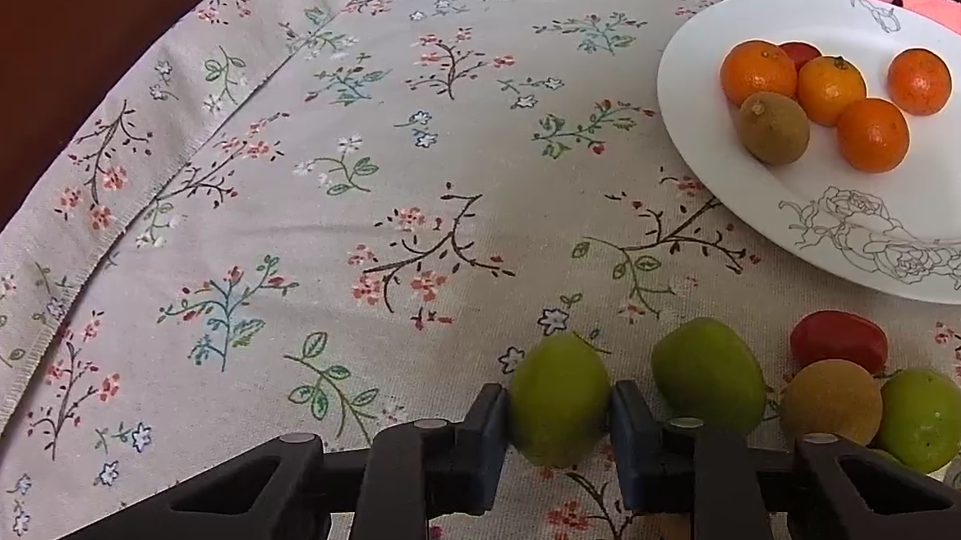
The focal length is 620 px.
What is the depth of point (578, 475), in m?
0.159
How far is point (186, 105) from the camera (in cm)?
24.6
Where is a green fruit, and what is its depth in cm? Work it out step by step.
Pixel: (707, 370)
Edge pixels: (669, 407), (753, 354)
Size in pixels = √((753 − 669)² + (407 − 354)²) = 99 px
Real size ≈ 2.6 cm
Depth = focal length × real size / size in pixels = 620 × 2.6 / 99 = 16.3 cm
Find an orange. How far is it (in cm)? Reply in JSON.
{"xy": [871, 125], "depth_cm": 21.0}
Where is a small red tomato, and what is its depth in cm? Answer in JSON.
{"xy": [830, 333], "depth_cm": 16.6}
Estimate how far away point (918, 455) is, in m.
0.136
